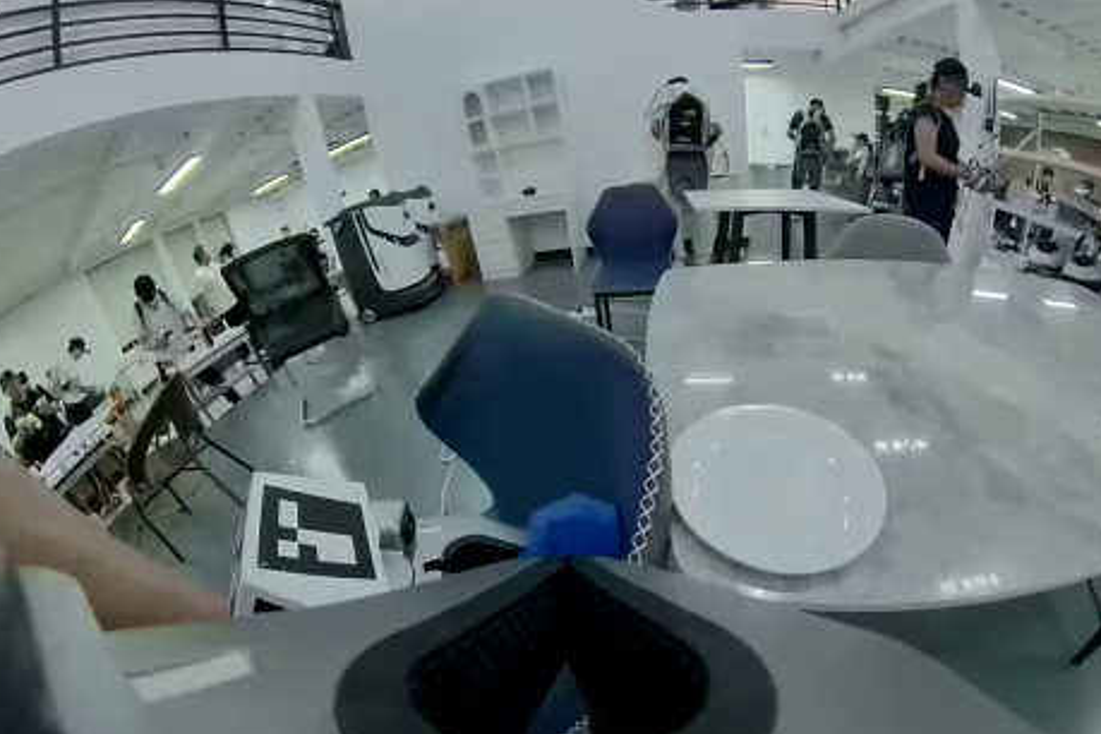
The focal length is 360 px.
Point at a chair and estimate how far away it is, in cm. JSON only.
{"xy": [540, 413], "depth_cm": 32.8}
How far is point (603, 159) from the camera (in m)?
2.91
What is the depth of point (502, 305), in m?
0.36
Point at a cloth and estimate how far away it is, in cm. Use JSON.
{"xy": [579, 524], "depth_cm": 20.5}
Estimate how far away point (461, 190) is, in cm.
321.8
